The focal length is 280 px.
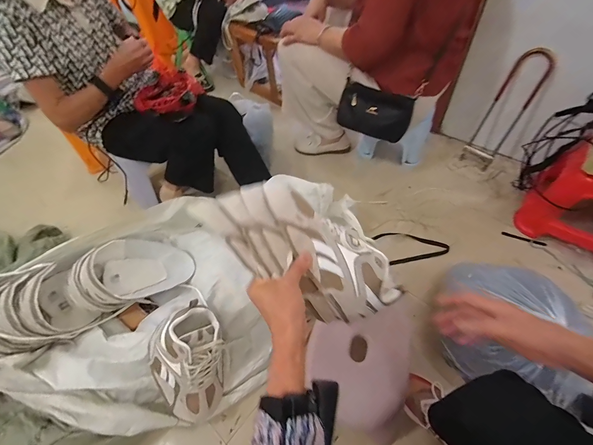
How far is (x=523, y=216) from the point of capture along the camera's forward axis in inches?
36.91

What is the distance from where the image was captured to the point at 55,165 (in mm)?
1796

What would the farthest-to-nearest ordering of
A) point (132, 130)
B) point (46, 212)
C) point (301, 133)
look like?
point (46, 212), point (301, 133), point (132, 130)

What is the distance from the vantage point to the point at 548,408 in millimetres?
342

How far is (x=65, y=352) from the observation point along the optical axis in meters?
0.616

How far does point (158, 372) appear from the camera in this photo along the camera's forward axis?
2.012 feet

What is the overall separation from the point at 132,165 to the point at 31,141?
126.1 centimetres

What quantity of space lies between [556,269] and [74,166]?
8.254ft

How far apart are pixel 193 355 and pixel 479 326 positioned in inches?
21.30

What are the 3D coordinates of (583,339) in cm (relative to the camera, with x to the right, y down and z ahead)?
(31.8, 13.0, 31.1)

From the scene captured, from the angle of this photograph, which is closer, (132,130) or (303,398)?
(303,398)

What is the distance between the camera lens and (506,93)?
1.005 meters

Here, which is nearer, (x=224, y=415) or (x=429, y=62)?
(x=224, y=415)

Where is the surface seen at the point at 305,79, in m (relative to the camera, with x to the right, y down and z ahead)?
(0.032, -0.506, 0.996)

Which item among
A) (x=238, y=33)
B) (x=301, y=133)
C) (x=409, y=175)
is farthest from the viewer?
(x=238, y=33)

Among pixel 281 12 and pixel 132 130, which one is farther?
pixel 281 12

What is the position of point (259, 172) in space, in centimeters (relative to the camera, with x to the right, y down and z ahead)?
(-12.6, -17.5, 97.3)

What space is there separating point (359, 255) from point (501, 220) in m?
0.854

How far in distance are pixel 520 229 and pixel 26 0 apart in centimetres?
154.7

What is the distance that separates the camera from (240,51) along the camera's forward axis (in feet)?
4.960

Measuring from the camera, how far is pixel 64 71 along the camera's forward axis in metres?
0.779

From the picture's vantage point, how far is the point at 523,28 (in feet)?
3.176

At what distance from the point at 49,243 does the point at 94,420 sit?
64.3 cm
